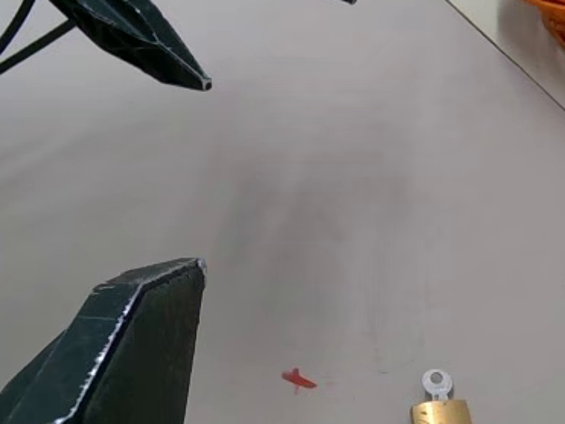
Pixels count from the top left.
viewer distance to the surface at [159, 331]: 8.0 centimeters
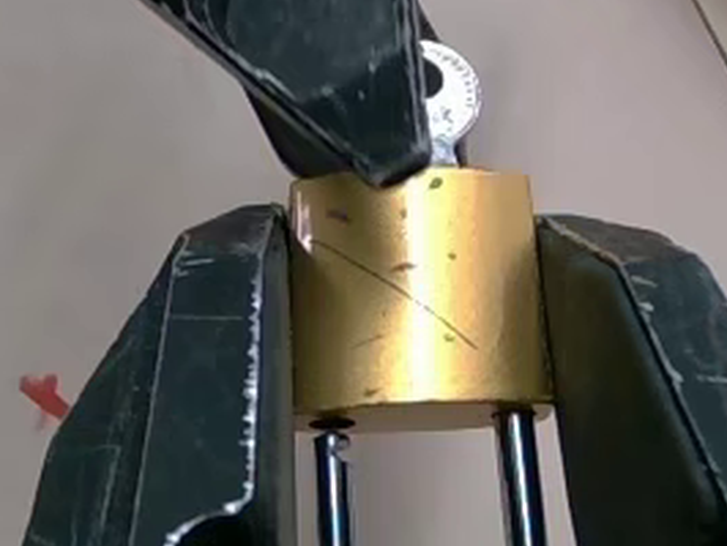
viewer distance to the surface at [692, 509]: 6.8 centimeters
